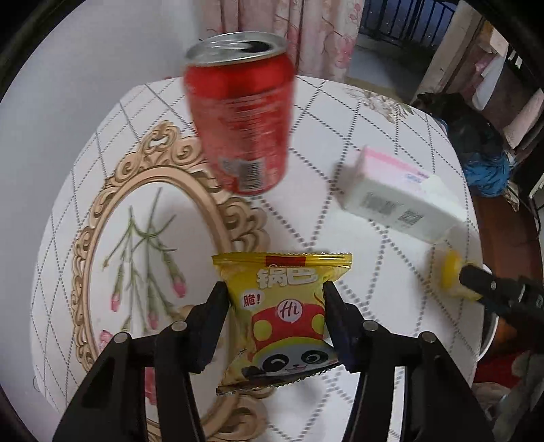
Which one's further back, the point at (376, 232) or the point at (353, 78)?

point at (353, 78)

Estimate the camera's range to the point at (141, 233). Measure in inches. No need to be exact. Just the number.

6

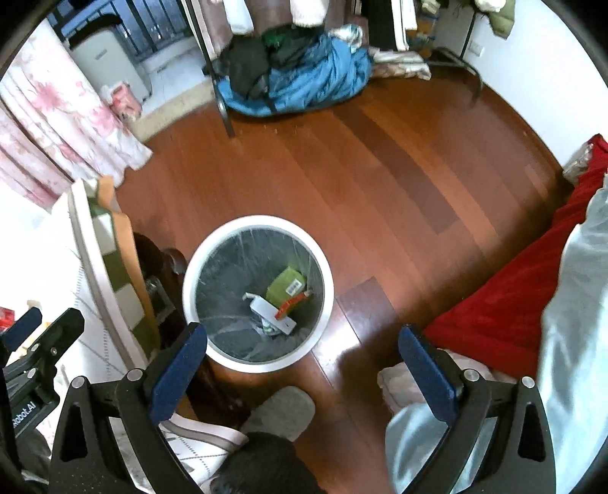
Which one's further back, the point at (386, 86) or the point at (254, 65)?

point at (386, 86)

Estimate the camera's range to the point at (269, 413). Measure in inches. No need to be exact. Just the number.

18

